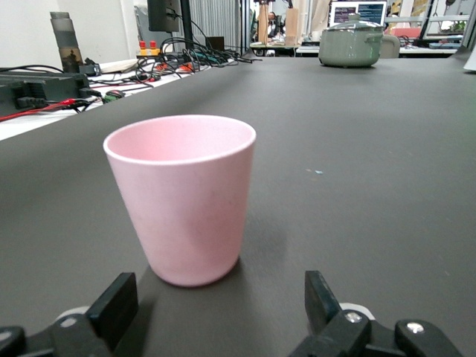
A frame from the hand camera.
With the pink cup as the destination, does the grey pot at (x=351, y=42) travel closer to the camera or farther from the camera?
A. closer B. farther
A
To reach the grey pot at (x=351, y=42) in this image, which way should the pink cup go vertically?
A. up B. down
A
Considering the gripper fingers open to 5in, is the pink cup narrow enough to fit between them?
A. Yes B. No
A
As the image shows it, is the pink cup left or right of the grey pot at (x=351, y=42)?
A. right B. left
B
